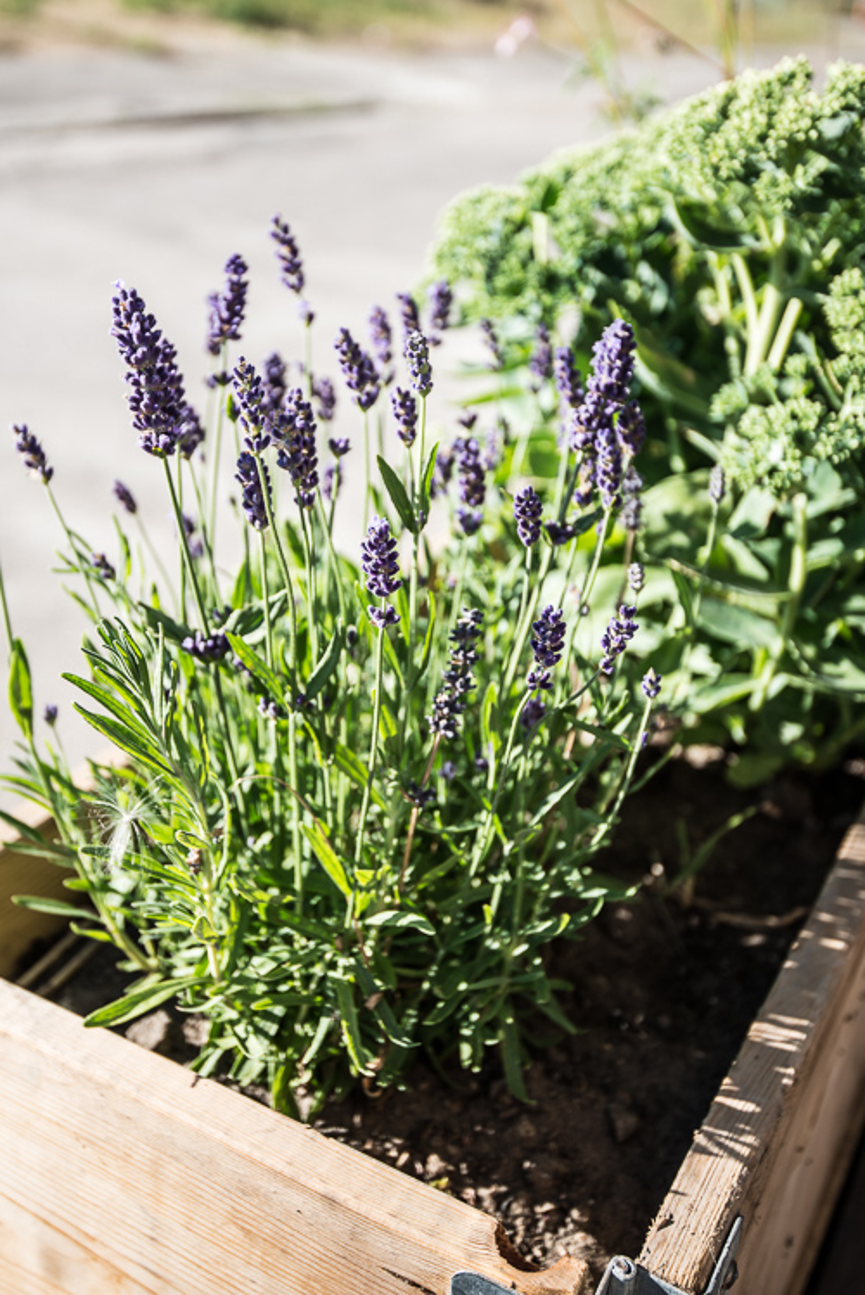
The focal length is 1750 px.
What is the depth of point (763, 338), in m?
0.71
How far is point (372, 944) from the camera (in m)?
0.57
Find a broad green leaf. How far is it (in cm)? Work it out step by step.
Pixel: (139, 1001)
Endpoints: (85, 1024), (196, 977)
Apparent span = sqrt((196 - 85)^2 + (1024 - 977)^2) = 121 px
Real span ≈ 3.9 cm
Depth = focal length * real span / apparent span = 1750 * 3.9 / 121 = 56.4 cm
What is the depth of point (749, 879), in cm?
75.1
